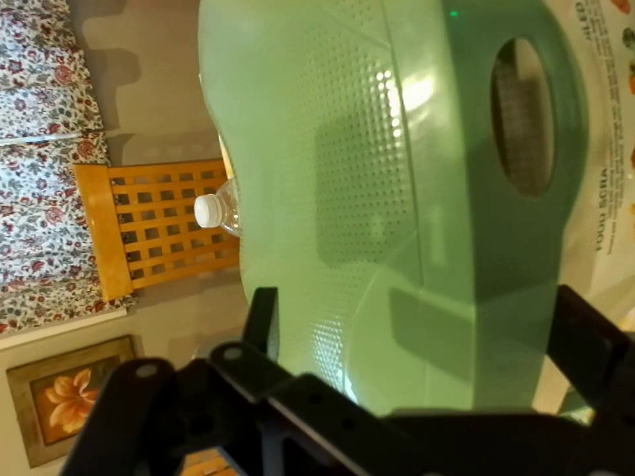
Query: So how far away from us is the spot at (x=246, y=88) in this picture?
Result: Maybe 23 cm.
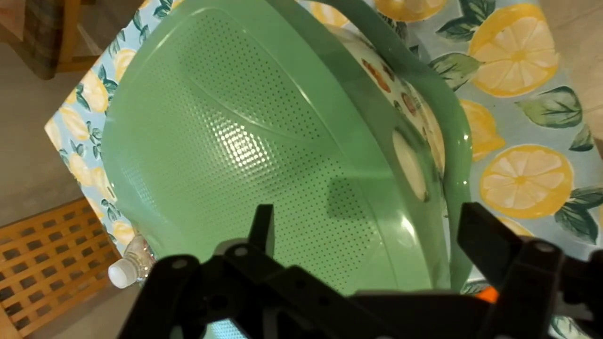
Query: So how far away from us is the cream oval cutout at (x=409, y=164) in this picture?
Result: Maybe 18 cm.
